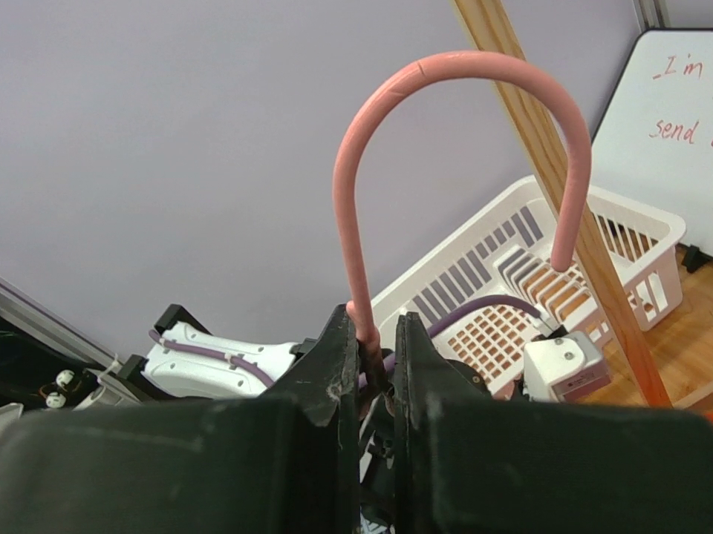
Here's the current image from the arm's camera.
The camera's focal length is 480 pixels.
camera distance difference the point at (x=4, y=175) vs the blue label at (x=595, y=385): not in view
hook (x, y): (x=450, y=67)
